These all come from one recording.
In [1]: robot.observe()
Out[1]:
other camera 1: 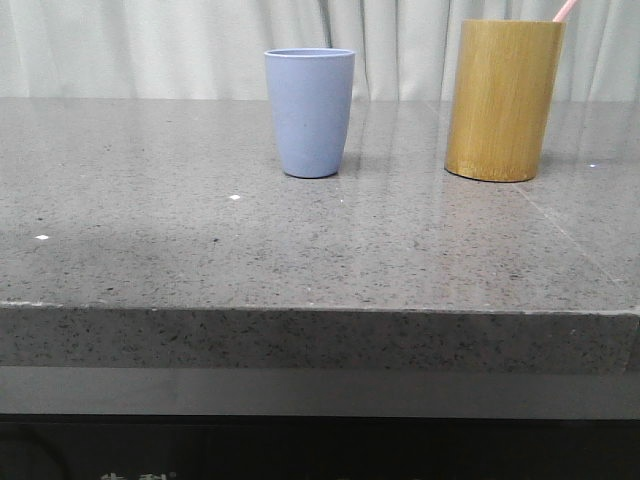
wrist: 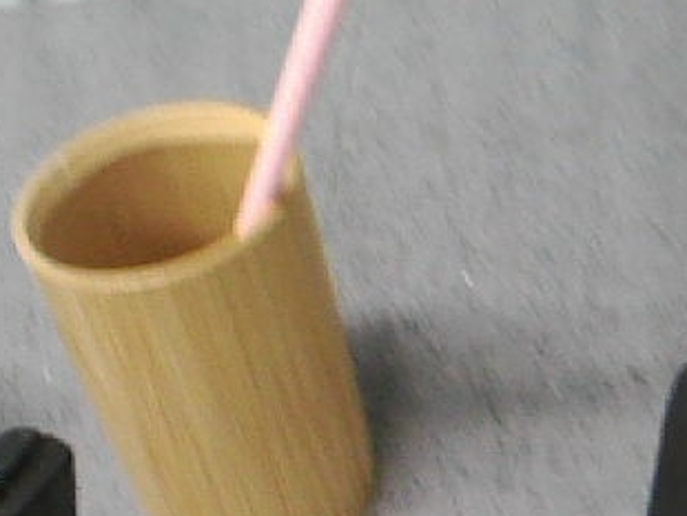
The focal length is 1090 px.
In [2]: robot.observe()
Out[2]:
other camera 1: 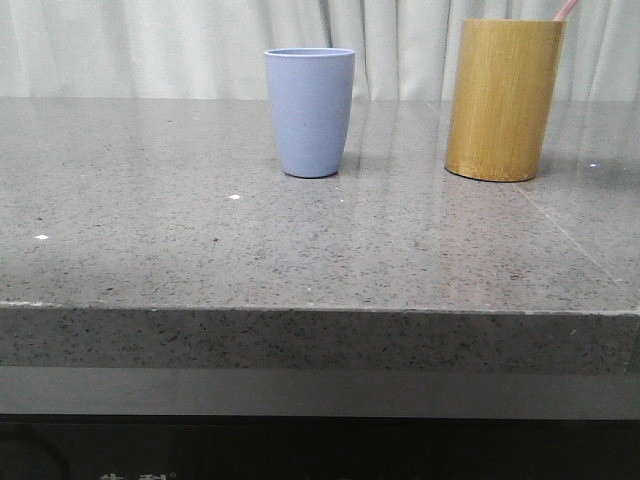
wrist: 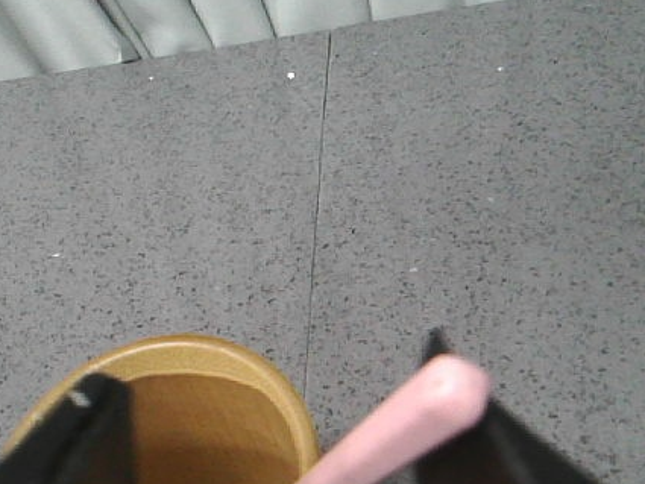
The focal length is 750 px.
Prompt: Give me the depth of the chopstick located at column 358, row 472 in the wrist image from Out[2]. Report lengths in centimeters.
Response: Roughly 12 centimeters from the viewpoint.

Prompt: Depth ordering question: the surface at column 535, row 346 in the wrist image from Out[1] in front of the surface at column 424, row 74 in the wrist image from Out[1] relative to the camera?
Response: yes

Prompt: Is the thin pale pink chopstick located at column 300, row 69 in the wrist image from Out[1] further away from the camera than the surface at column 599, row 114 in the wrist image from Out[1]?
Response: no

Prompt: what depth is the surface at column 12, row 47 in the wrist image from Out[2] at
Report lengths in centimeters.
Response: It's about 56 centimeters away.

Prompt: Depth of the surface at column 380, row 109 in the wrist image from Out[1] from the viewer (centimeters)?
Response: Depth: 55 centimeters.

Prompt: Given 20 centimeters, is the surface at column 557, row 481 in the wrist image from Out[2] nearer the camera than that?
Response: yes

